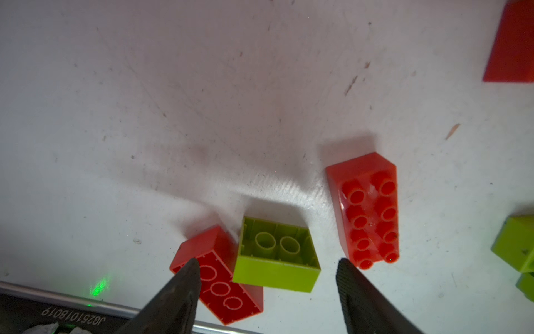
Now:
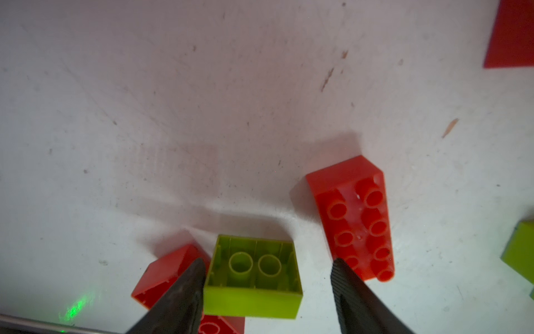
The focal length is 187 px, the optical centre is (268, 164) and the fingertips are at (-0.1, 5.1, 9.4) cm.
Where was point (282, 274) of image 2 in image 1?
[301, 254]
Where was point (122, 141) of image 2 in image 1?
[169, 131]
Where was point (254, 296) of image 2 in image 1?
[279, 267]
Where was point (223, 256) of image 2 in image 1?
[249, 237]
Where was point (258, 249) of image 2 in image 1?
[278, 232]
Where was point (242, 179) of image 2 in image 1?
[270, 169]
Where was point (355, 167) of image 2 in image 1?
[371, 161]
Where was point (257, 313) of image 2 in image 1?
[278, 284]
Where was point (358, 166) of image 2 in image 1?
[374, 160]
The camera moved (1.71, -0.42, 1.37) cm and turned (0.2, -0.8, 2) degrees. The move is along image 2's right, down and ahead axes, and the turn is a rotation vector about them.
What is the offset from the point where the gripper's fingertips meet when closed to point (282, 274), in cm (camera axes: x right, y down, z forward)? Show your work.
Same point in image 1: (301, 254)
Lens distortion: small
Without the rotation = (301, 254) rotated by (-0.2, 0.8, -2) degrees = (307, 254)
Parallax in x = 307 - 282 = 25 px
Pixels from centre = 307 - 268 = 39 px
Depth = (focal length * move right - pixels from centre * move ahead) / parallax = (187 * 1.71 - 39 * 1.37) / 25 = (319.77 - 53.43) / 25 = 266.34 / 25 = 10.7 cm
Right of the camera ≈ 0.8 cm
Down from the camera ≈ 5.9 cm
Offset = (right, down, depth) - fingertips = (0.8, 5.9, 10.7) - (-0.1, 5.1, 9.4) = (0.9, 0.8, 1.3) cm
Would closing now pinch that exact spot? maybe
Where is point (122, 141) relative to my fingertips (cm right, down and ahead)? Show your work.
Same point in image 1: (169, 131)
Lens distortion: small
Without the rotation = (169, 131) rotated by (-0.2, 0.8, -2) degrees = (171, 135)
Parallax in x = 171 - 122 = 49 px
Pixels from centre = 171 - 268 = -97 px
Depth = (focal length * move right - pixels from centre * move ahead) / parallax = (187 * 1.71 - (-97) * 1.37) / 49 = (319.77 - (-132.89)) / 49 = 452.66 / 49 = 9.2 cm
Right of the camera = (x - centre x) * depth / focal length = (122 - 268) * 9.2 / 187 = -7.2 cm
Down from the camera = (y - centre y) * depth / focal length = (141 - 164) * 9.2 / 187 = -1.1 cm
Offset = (right, down, depth) - fingertips = (-7.2, -1.1, 9.2) - (-0.1, 5.1, 9.4) = (-7.1, -6.2, -0.2) cm
Would closing now pinch that exact spot? no
